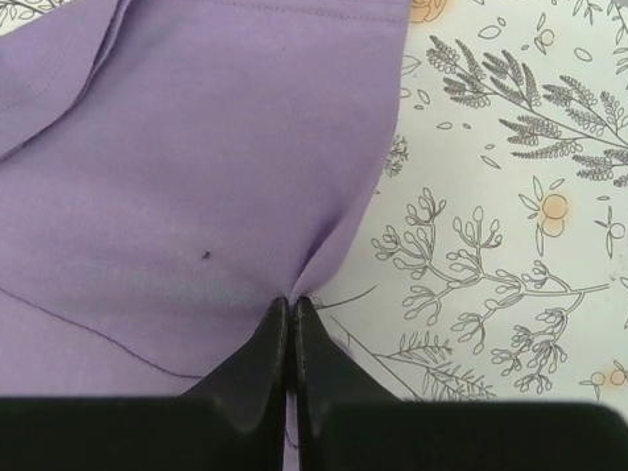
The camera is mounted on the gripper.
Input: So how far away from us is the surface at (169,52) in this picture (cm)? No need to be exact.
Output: Its depth is about 19 cm.
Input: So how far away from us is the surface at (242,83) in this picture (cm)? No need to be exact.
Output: Its depth is about 19 cm.
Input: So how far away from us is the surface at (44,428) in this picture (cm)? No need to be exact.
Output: Its depth is about 3 cm.
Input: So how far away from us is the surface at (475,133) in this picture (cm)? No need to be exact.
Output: Its depth is about 21 cm.
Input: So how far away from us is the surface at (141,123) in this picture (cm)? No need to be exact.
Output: Its depth is about 19 cm.
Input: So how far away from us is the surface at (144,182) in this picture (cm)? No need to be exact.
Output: Its depth is about 19 cm.
